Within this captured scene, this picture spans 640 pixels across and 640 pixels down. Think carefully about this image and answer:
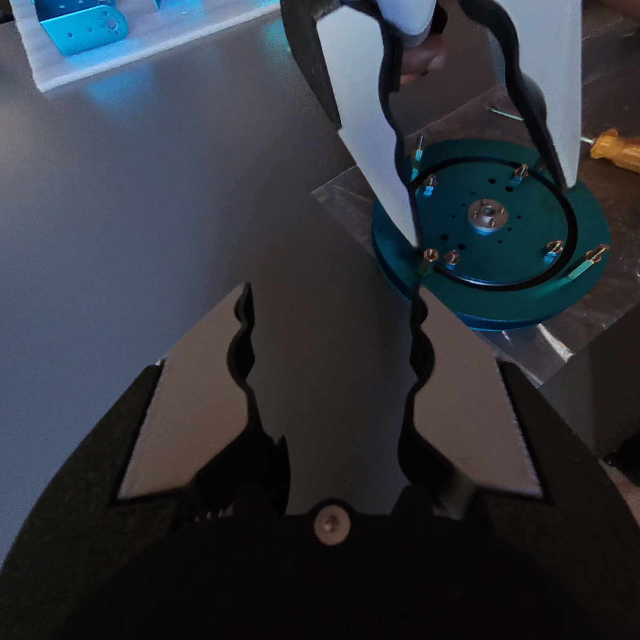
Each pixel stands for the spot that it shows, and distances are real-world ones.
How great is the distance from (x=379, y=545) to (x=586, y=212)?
19.1 centimetres

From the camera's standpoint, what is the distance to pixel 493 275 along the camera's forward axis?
15.0 centimetres

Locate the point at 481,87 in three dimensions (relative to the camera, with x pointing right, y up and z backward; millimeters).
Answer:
(127, 182, -243)

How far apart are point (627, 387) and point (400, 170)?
152 millimetres

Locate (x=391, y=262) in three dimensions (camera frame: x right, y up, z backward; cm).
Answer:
(3.7, 3.0, -16.4)

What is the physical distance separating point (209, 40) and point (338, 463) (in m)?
0.38

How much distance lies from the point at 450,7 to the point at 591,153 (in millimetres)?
207

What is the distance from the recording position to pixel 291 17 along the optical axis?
133mm

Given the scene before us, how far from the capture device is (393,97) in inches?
9.79

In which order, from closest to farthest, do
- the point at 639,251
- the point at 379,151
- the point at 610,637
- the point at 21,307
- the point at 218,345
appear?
the point at 610,637 → the point at 218,345 → the point at 379,151 → the point at 639,251 → the point at 21,307

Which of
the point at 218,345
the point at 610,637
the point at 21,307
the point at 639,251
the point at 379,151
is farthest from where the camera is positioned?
the point at 21,307

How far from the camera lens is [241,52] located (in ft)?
0.95

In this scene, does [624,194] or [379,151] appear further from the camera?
[624,194]

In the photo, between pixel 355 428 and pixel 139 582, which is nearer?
pixel 139 582

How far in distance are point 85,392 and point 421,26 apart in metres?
0.24

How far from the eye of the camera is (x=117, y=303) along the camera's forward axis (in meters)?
0.20

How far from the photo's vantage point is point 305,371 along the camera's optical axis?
17.0cm

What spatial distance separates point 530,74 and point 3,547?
0.29 meters

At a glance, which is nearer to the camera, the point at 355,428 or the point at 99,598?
the point at 99,598

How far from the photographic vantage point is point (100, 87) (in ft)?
0.94

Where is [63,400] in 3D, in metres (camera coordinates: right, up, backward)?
(-0.133, -0.042, -0.177)

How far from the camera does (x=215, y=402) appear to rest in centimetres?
7.9

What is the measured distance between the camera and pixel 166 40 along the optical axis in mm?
301
